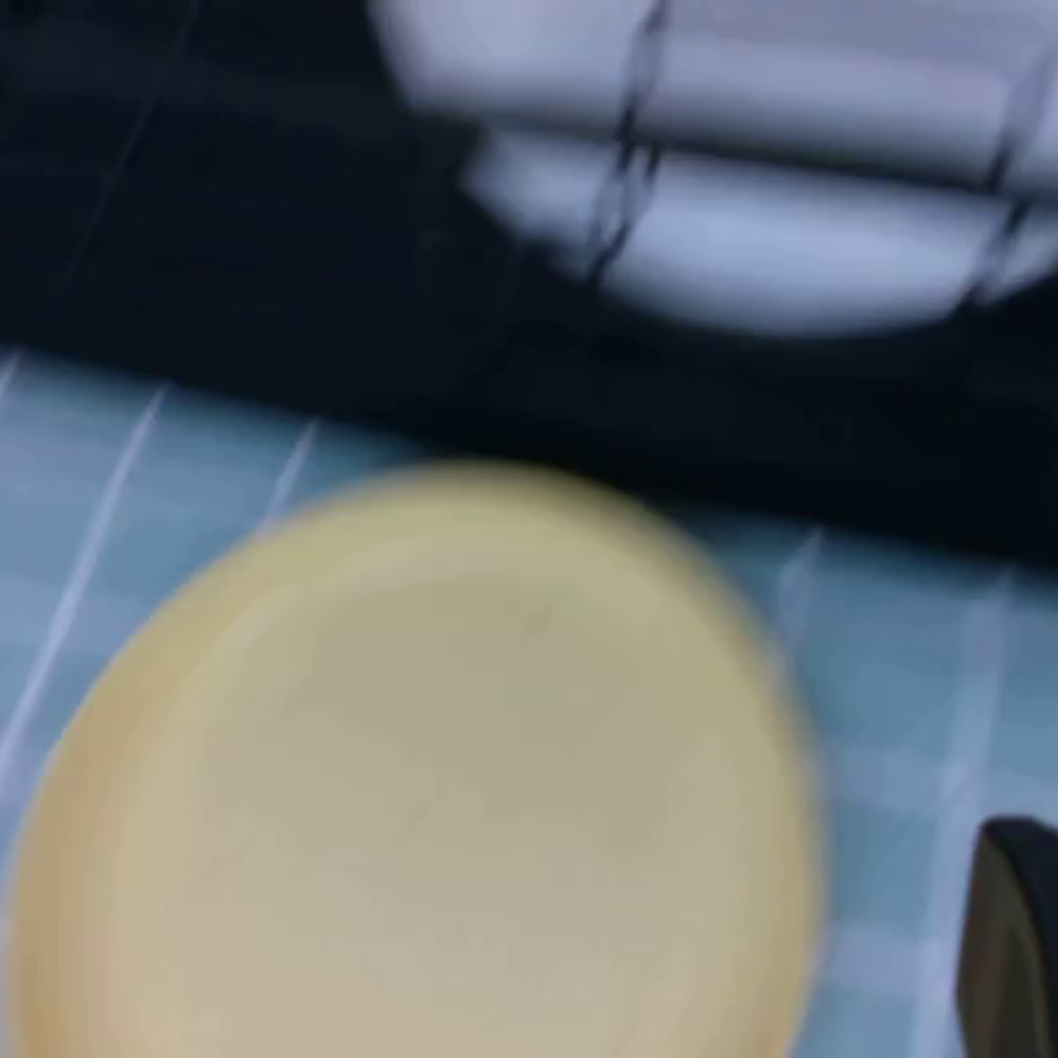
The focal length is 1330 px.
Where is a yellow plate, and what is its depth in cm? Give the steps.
Position in the image: (441, 781)
Edge pixels: (54, 763), (807, 763)
Apparent size = 807 - 54 = 753 px
Real size: about 18.4 cm
Depth = focal length * real size / apparent size = 1330 * 18.4 / 753 = 32.5 cm
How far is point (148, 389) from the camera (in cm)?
38.2
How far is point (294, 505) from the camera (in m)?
0.366
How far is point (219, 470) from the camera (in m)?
0.371
